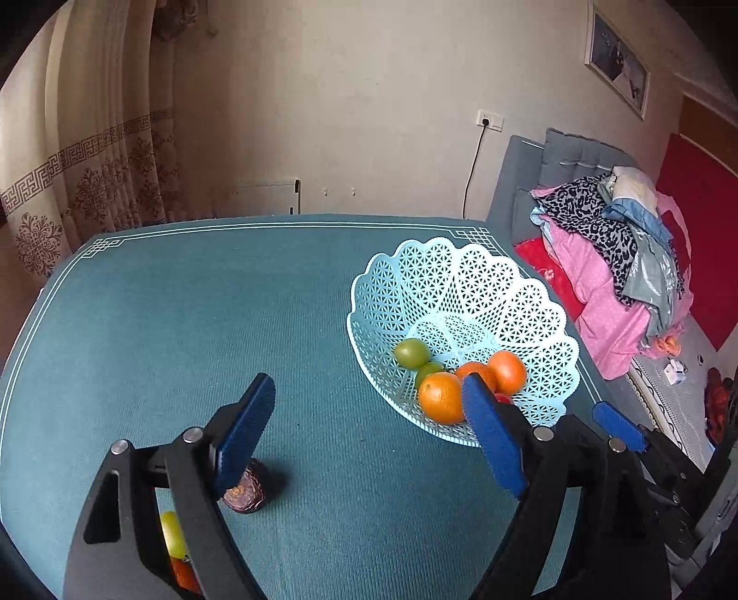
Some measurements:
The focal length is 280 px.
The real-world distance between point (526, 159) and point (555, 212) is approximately 35.2 centimeters.
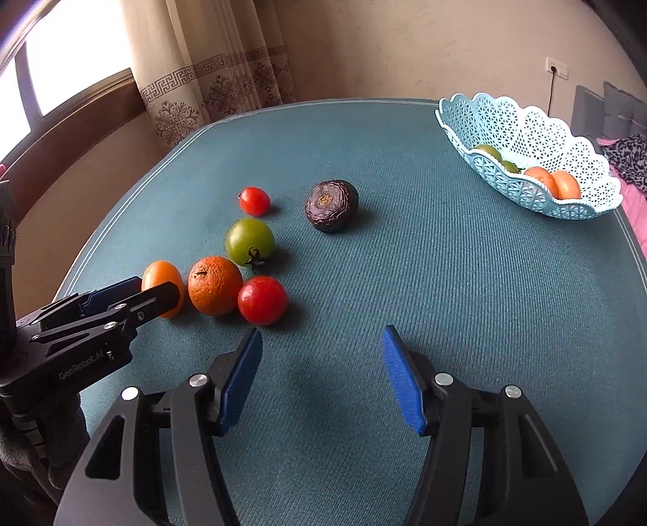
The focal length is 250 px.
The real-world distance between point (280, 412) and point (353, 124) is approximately 35.9 centimeters.
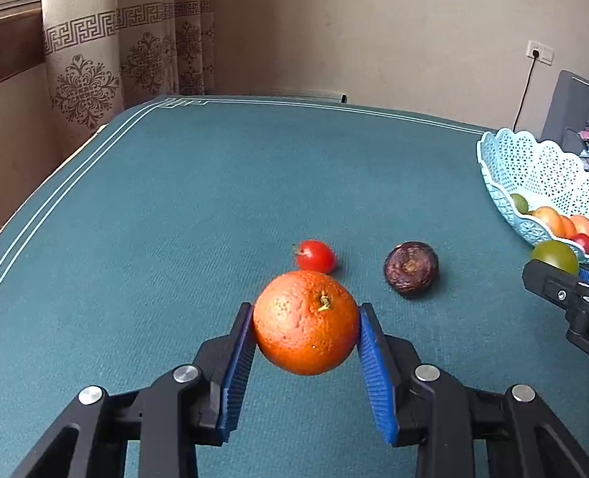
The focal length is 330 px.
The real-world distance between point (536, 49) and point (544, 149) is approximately 139.8 centimeters.
